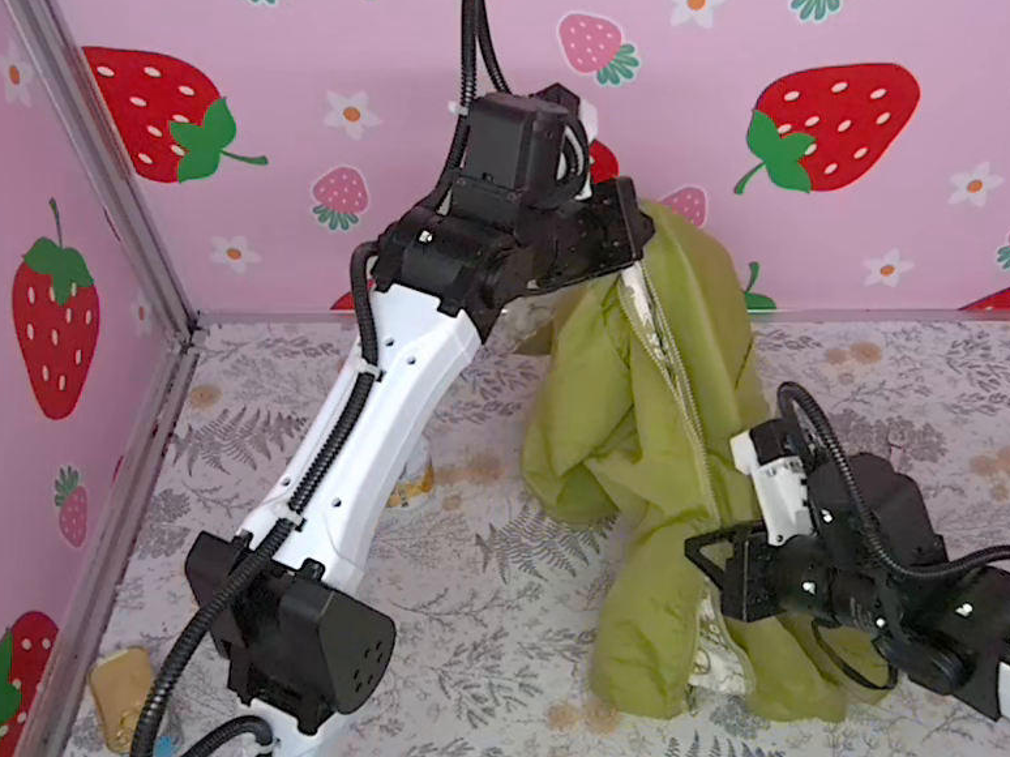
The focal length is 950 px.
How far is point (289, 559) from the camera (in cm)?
52.1
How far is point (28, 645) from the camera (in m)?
0.944
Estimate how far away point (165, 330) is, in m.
1.249
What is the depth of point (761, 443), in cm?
72.6
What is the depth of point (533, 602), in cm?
98.9
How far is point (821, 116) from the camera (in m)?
1.064
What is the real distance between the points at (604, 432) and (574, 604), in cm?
21.0
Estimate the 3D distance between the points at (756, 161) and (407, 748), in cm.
73.5
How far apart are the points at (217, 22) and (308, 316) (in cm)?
39.9
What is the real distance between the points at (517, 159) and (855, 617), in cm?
38.2
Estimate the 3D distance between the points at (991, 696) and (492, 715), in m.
0.489
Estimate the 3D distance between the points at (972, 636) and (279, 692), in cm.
42.0
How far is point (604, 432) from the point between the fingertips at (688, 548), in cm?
14.5
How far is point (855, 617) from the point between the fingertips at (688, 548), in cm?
17.9
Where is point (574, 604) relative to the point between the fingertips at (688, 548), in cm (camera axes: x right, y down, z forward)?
-9.8, 8.6, 18.6
